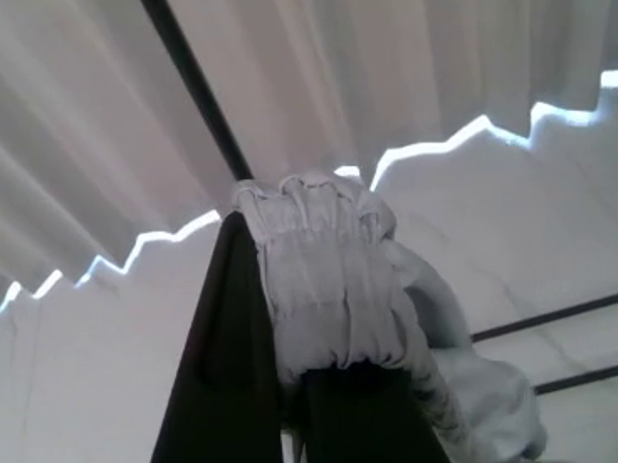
- How far is the surface at (383,36) to the surface at (398,91)? (in metres) No need to be exact. Digits only.
= 0.2
- How far does the camera sit from the surface at (36,436)? (in metres) No need to be exact. Digits only.
= 1.4
- What's the range from the camera to the surface at (383,36)? (in metres) No need to be exact. Digits only.
= 1.3
- Where along the depth axis is the surface at (39,198), counting from the camera? (in metres) No need to be exact. Digits only.
= 1.4
- What is the depth value of the surface at (123,443)? (in metres) No need to be exact. Digits only.
= 1.3
- Kindly provide the distance between the surface at (484,225) and the surface at (106,178). (in metres) No need to be exact. Digits only.
= 1.0
- Compute the depth of the surface at (106,178) in camera coordinates. (in metres) No need to be exact. Digits only.
= 1.4
- What is the distance between the camera and the surface at (398,91)? (in metres) No need to be exact. Digits only.
= 1.4
